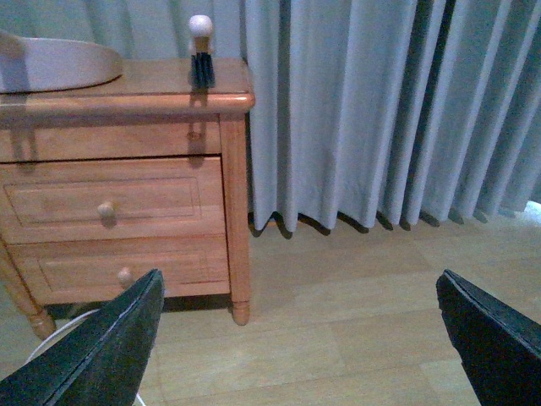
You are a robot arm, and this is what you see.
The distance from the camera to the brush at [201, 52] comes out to 0.59 m.
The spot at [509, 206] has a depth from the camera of 1.07 m.
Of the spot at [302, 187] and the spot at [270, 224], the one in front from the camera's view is the spot at [302, 187].
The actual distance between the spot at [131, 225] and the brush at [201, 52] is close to 0.33 m.
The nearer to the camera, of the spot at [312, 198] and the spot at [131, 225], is the spot at [131, 225].
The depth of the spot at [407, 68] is 0.83 m.
